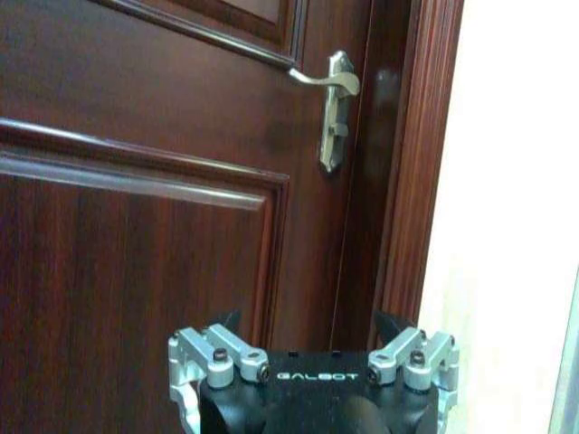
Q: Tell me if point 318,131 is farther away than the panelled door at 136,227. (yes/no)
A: yes
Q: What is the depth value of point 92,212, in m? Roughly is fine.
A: 0.38 m
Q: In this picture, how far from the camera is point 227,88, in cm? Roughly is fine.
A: 43 cm
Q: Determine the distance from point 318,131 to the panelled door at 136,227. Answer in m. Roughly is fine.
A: 0.30 m
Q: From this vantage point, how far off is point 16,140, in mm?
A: 346 mm
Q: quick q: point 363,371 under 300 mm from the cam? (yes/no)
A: yes
